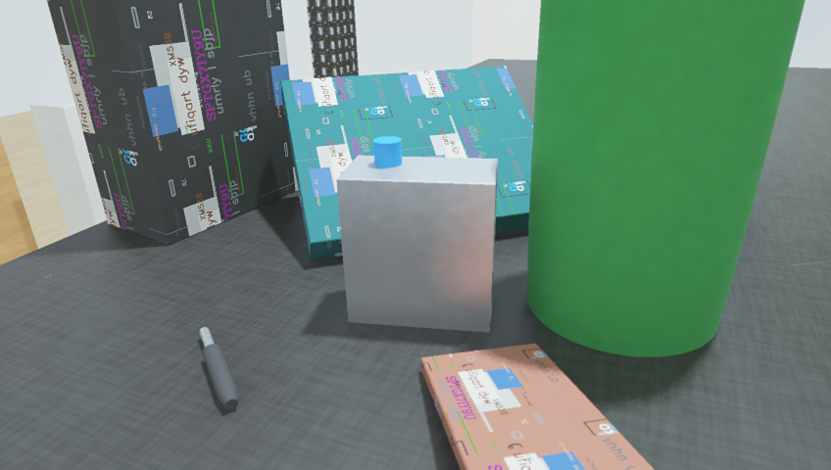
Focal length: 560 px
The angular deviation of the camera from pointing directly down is 66 deg.
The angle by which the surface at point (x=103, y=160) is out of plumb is 0 deg.
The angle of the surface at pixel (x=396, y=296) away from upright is 0 deg.
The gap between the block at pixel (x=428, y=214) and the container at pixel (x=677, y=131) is 1.5 cm.
